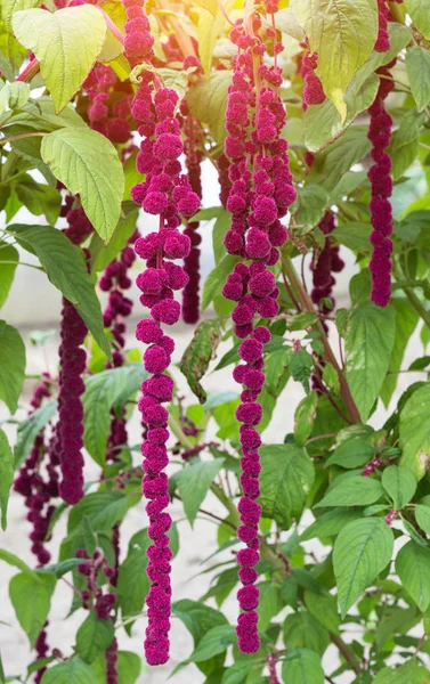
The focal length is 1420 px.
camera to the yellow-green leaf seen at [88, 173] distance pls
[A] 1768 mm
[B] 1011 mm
B

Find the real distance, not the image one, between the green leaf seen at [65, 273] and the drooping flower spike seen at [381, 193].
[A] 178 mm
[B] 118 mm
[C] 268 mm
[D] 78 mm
C

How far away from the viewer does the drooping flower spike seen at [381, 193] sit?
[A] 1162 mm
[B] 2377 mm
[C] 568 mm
A

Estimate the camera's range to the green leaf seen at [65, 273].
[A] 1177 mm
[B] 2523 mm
A

